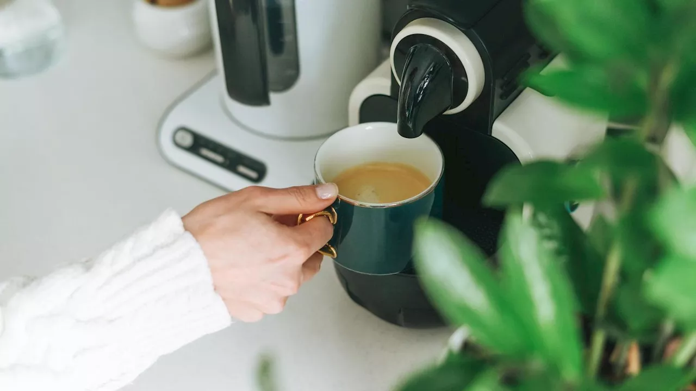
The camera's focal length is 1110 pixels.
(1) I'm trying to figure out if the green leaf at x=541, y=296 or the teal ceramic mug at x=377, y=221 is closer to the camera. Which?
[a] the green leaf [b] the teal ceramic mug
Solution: [a] the green leaf
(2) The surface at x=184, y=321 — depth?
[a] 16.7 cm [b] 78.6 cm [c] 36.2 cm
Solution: [b] 78.6 cm
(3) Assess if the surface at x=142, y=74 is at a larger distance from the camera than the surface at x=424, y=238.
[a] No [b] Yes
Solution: [b] Yes
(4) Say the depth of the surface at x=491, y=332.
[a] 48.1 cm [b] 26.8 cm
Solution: [a] 48.1 cm
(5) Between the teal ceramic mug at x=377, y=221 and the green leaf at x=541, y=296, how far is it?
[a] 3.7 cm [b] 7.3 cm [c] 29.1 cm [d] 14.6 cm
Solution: [c] 29.1 cm
